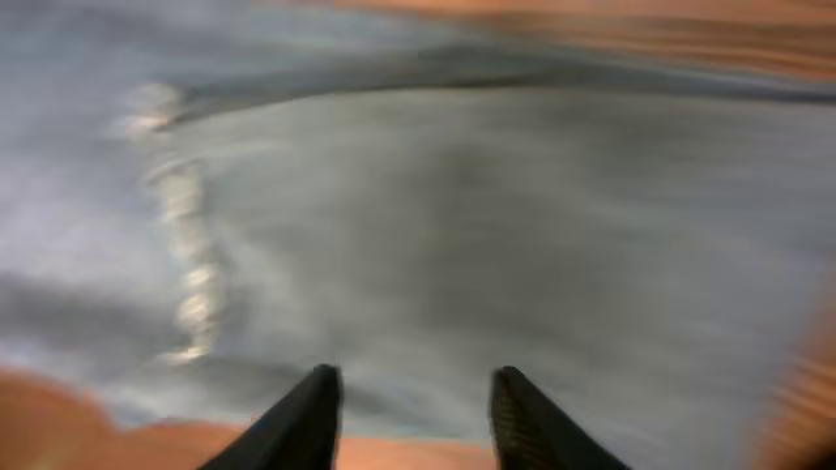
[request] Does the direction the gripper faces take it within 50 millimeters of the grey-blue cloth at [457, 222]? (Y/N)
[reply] Y
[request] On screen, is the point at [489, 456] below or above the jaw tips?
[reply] The point at [489, 456] appears below the jaw tips in the image.
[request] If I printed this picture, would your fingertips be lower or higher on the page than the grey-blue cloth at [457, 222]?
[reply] In the picture, the fingertips appear lower than the grey-blue cloth at [457, 222].
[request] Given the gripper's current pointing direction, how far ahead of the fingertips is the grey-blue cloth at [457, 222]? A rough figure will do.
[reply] Around 103 millimeters to go.
